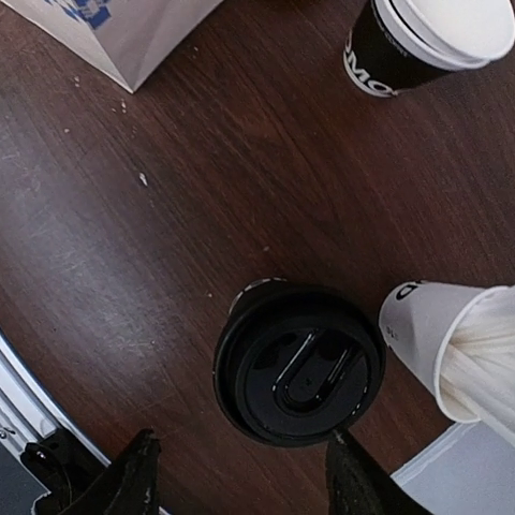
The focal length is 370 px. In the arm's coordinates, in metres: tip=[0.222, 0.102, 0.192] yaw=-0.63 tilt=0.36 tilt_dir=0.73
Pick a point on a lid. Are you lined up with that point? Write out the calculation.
Lid: pixel (299, 356)
Spot straight below the gripper: (231, 369)
Error right in the picture ≈ 0.029 m
Error up in the picture ≈ 0.005 m
Picture right, in the arm's axes = (cos(yaw), sin(yaw)) = (cos(-0.63), sin(-0.63)) = (0.808, -0.589)
Picture up, in the arm's axes = (-sin(yaw), cos(yaw)) = (0.589, 0.808)
Move = error right × picture right + error up × picture up = 0.029 × (0.808, -0.589) + 0.005 × (0.589, 0.808) = (0.026, -0.013) m
New position = tip + move = (0.222, 0.102) + (0.026, -0.013) = (0.248, 0.089) m
Distance to move = √(0.026² + (-0.013)²) = 0.029 m
Lined up (within 0.02 m)? 0.029 ≥ 0.02, so no
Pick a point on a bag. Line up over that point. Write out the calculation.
Bag: pixel (126, 38)
Spot straight below the gripper: (231, 369)
Error right in the picture ≈ -0.057 m
Error up in the picture ≈ 0.180 m
Picture right, in the arm's axes = (cos(yaw), sin(yaw)) = (cos(-0.63), sin(-0.63)) = (0.808, -0.589)
Picture up, in the arm's axes = (-sin(yaw), cos(yaw)) = (0.589, 0.808)
Move = error right × picture right + error up × picture up = -0.057 × (0.808, -0.589) + 0.180 × (0.589, 0.808) = (0.060, 0.179) m
New position = tip + move = (0.222, 0.102) + (0.060, 0.179) = (0.282, 0.281) m
Distance to move = √(0.060² + 0.179²) = 0.189 m
Already lined up (within 0.02 m)? 0.189 ≥ 0.02, so no
